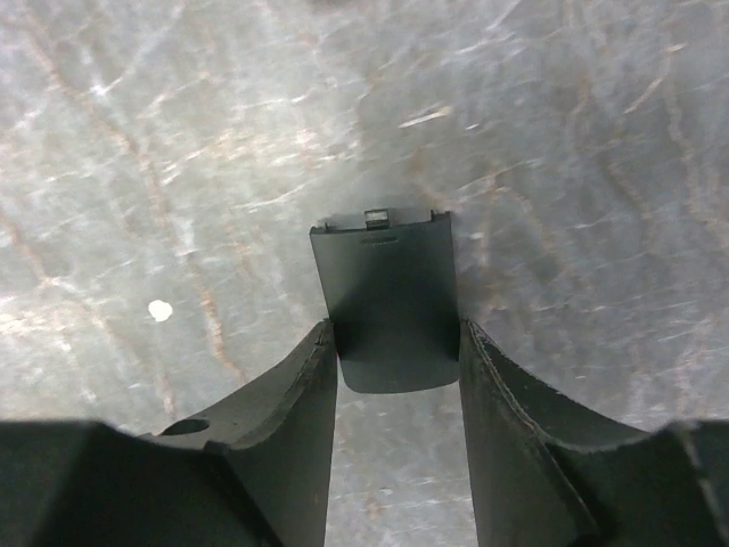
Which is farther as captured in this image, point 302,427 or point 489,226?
point 489,226

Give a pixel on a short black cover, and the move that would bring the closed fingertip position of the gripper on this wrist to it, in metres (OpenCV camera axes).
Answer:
(385, 291), offset (-0.005, -0.013, -0.010)

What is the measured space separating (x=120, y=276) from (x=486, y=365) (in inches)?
4.58

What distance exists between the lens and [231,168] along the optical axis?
0.446 ft

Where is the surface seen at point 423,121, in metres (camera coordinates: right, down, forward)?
(0.015, -0.038, 0.123)

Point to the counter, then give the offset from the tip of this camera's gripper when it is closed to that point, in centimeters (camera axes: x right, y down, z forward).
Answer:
(664,227), offset (7.1, -3.0, -2.2)

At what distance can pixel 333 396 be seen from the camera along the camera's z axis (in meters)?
0.13

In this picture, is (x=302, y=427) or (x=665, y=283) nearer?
(x=302, y=427)

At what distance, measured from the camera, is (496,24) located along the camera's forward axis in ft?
0.36

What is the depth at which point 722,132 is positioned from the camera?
11.4cm

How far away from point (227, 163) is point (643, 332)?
0.428 ft

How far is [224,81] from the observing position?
12.5 centimetres

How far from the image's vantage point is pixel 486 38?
4.43 inches

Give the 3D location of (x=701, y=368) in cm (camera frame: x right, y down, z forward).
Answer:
(10.6, 3.0, 14.6)

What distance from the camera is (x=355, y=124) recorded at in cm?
12.6

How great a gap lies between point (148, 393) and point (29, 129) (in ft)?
0.30

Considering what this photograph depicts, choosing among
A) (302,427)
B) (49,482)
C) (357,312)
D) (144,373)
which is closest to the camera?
(49,482)

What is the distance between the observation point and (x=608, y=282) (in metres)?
0.14

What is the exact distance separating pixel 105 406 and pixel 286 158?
0.12m
